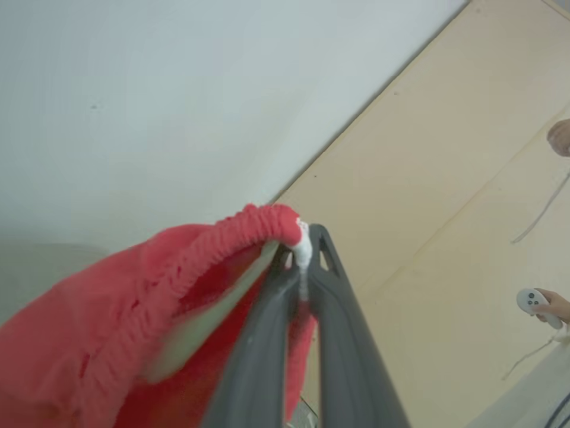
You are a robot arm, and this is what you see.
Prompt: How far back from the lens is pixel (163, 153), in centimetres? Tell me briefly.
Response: Pixel (163, 153) lies at roughly 58.8 centimetres from the camera.

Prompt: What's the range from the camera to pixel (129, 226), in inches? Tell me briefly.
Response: From the viewpoint of this photo, pixel (129, 226) is 28.4 inches away.

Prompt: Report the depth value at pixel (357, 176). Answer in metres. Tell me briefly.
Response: Along the camera's viewing axis, pixel (357, 176) is 0.900 metres out.

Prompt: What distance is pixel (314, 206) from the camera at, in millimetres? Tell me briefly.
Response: The depth of pixel (314, 206) is 917 millimetres.

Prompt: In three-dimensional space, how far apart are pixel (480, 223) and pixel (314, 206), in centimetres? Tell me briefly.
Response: The vector from pixel (480, 223) to pixel (314, 206) has a length of 50.1 centimetres.

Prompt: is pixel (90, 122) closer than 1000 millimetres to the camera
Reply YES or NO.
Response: YES

